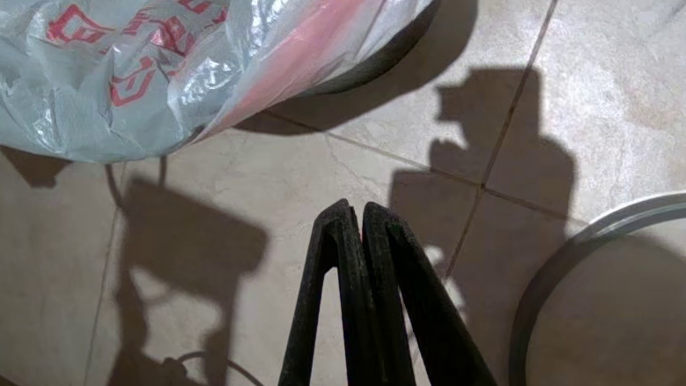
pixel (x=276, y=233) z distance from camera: 486mm
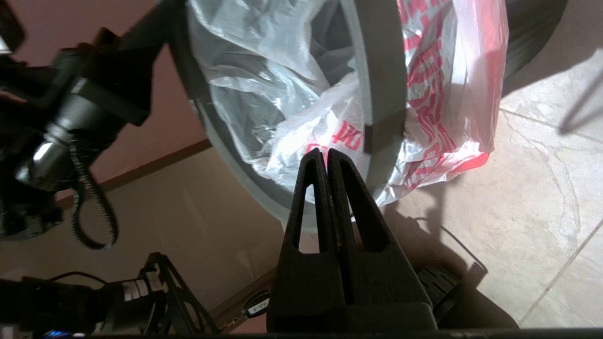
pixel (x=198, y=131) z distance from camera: 661mm
